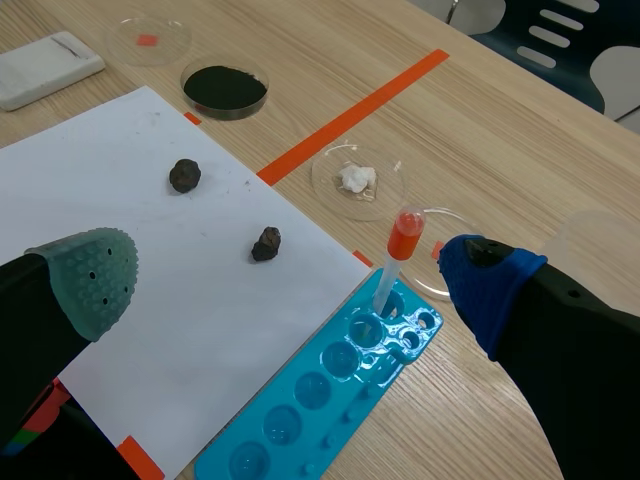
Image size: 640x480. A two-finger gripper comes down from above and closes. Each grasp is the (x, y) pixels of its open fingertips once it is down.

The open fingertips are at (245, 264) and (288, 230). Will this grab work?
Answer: Yes

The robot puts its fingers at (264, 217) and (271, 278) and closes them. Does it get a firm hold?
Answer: Yes

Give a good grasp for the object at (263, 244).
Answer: [[242, 242], [291, 251]]

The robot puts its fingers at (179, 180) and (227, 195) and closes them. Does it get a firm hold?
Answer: No

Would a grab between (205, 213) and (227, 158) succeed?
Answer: No

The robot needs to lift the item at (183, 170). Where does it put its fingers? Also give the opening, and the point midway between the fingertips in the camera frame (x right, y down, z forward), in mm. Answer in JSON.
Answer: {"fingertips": [[168, 166], [203, 192]], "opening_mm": 42, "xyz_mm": [-123, -51, 340]}

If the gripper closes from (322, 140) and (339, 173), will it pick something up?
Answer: No

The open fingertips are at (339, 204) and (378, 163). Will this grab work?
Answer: Yes

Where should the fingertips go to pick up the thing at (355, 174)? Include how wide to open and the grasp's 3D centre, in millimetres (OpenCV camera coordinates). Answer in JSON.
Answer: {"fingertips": [[326, 184], [389, 181]], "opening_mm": 63, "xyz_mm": [30, -52, 368]}

